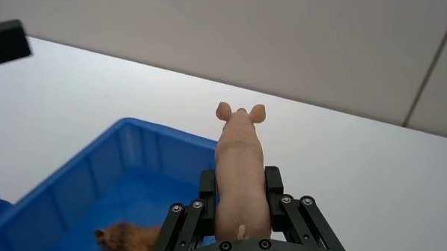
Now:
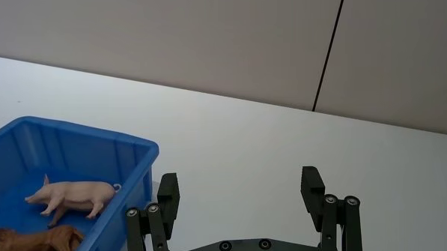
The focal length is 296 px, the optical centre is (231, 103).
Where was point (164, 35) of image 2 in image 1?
[249, 37]
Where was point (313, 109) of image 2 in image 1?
[404, 125]
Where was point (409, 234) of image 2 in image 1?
out of view
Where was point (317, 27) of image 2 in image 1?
[425, 37]
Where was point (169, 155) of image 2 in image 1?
hidden
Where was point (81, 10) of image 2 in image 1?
[168, 8]
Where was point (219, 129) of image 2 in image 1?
[305, 141]
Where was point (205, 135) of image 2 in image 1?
[291, 146]
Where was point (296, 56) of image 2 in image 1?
[394, 67]
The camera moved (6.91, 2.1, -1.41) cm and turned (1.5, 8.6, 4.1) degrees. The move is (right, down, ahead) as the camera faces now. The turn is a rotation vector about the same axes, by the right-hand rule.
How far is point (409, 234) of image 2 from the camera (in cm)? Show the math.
Same point in image 1: out of view, so can't triangulate
Depth ≈ 34.3 cm
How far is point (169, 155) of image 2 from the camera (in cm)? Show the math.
Same point in image 1: hidden, so can't triangulate
Depth ≈ 42.1 cm
